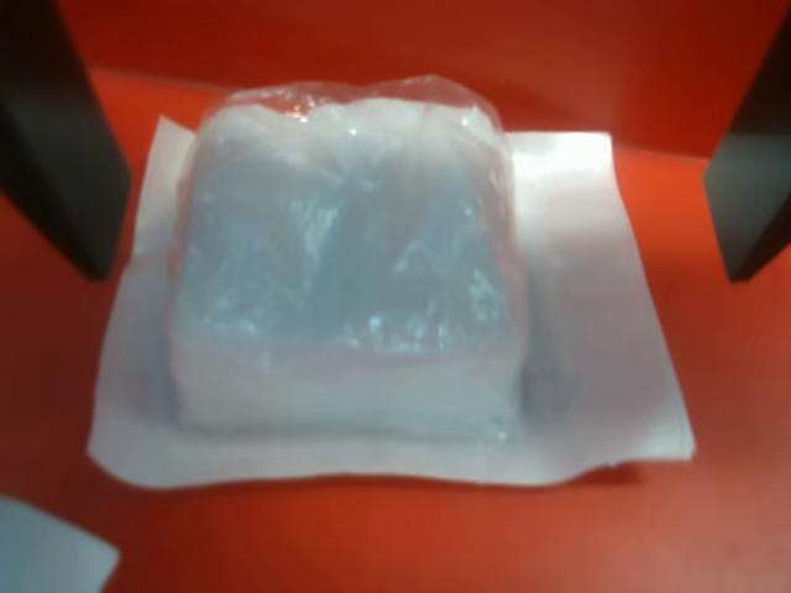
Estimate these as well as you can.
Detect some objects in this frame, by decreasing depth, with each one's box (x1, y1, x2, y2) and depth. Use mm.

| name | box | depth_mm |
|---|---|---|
| white paper sheet | [89, 119, 695, 488] | 115 |
| plastic-wrapped white block | [169, 93, 525, 437] | 103 |
| white paper sheet | [0, 495, 119, 593] | 80 |

